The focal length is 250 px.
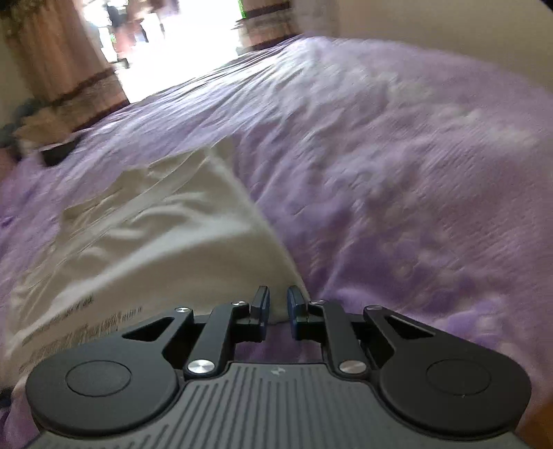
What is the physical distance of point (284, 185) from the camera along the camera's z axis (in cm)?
23.6

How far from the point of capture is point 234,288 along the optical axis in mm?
161

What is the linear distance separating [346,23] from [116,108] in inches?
71.22

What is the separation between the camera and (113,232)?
283mm

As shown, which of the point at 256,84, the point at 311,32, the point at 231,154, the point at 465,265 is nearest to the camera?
the point at 465,265

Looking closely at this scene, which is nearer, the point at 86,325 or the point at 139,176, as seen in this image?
the point at 86,325

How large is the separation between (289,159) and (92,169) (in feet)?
2.01

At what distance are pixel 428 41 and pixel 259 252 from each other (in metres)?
1.54

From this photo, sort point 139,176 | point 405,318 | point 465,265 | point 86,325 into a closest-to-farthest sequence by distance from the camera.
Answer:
point 405,318 → point 465,265 → point 86,325 → point 139,176

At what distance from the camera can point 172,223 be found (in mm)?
246

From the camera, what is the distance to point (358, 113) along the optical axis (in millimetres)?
307

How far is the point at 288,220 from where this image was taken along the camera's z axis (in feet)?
0.65

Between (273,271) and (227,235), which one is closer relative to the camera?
(273,271)

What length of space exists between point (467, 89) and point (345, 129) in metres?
0.27

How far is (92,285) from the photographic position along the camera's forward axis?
207 mm

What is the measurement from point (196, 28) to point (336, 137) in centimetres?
278.5

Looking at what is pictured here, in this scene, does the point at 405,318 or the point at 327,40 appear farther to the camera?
the point at 327,40

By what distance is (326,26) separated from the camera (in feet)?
4.83

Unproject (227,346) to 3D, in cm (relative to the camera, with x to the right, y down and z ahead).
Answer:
(-1.5, 3.2, 6.8)

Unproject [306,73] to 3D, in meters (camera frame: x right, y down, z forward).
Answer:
(0.068, -0.389, 0.540)

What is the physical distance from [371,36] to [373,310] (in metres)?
1.92

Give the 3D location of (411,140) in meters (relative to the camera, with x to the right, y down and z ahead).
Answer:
(0.139, -0.097, 0.234)

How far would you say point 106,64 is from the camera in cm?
126.2
